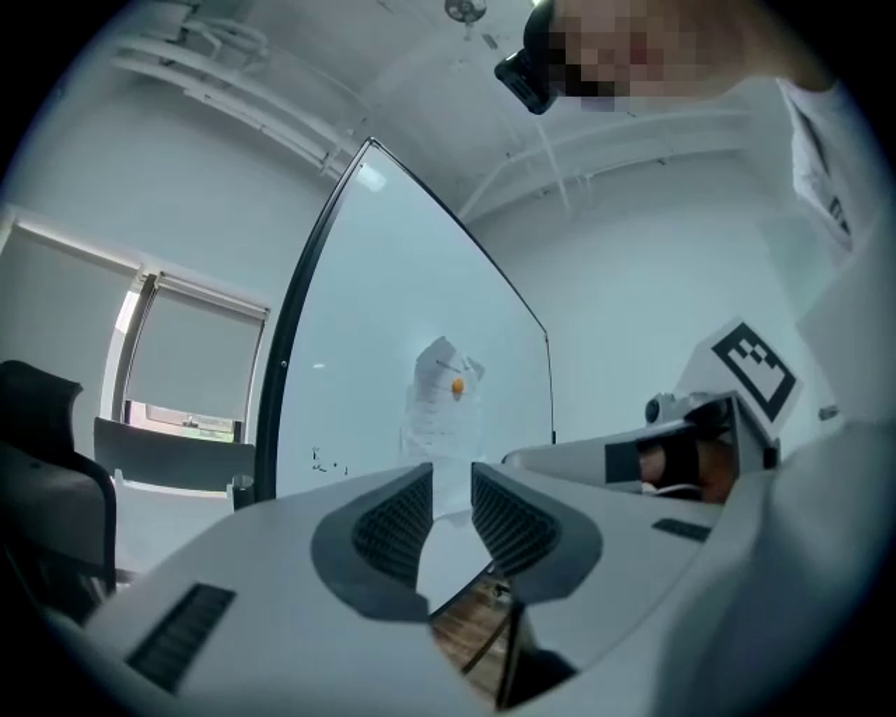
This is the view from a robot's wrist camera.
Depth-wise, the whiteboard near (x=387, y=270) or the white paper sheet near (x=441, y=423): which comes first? the whiteboard
